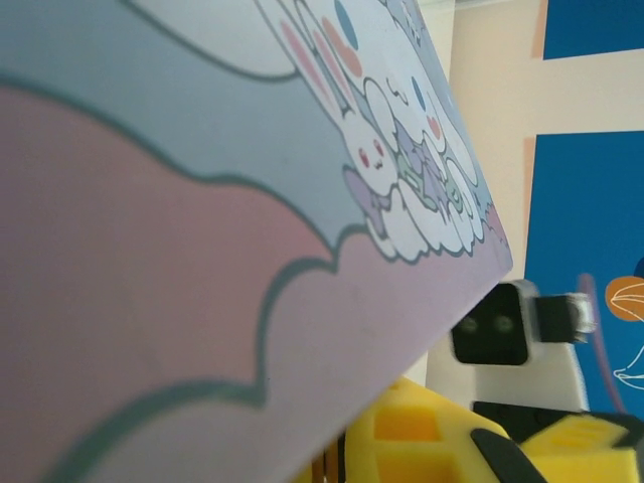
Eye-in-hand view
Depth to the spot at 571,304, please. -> about 188 millimetres
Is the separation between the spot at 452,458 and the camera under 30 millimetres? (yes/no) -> no
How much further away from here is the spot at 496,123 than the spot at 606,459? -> about 508 millimetres
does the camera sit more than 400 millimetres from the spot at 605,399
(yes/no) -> yes
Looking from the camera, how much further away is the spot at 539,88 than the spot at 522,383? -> about 402 millimetres
